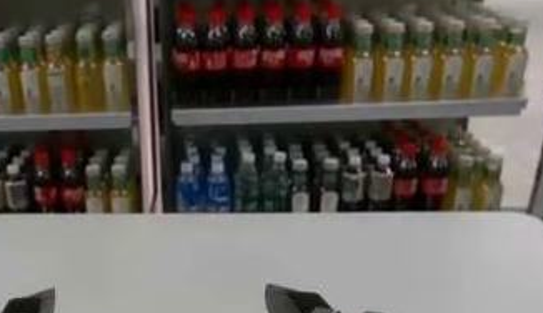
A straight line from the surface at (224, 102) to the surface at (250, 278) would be 38 inches long.
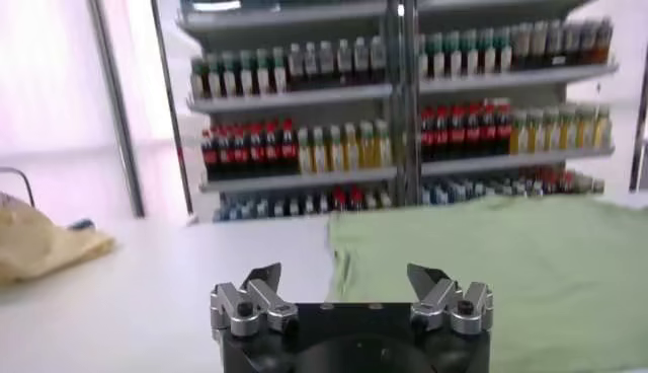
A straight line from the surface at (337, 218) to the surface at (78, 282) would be 18 inches long.
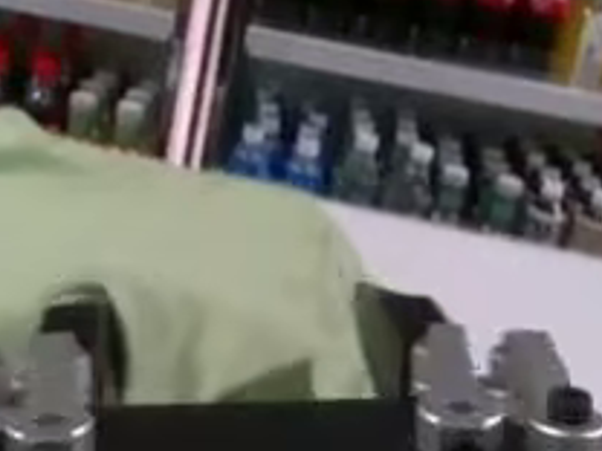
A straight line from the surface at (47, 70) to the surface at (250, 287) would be 41 inches long.
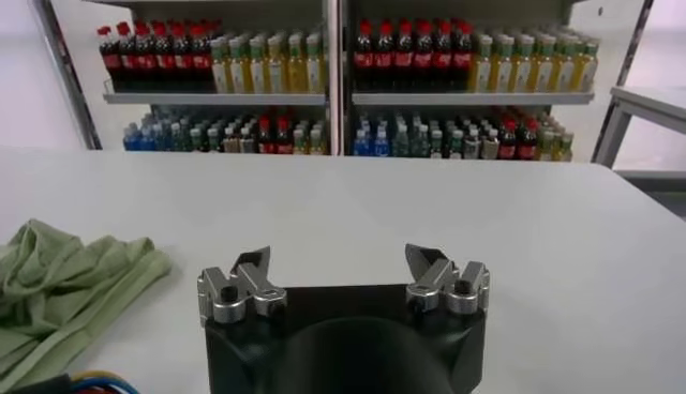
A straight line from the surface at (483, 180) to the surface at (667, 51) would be 78 inches long.
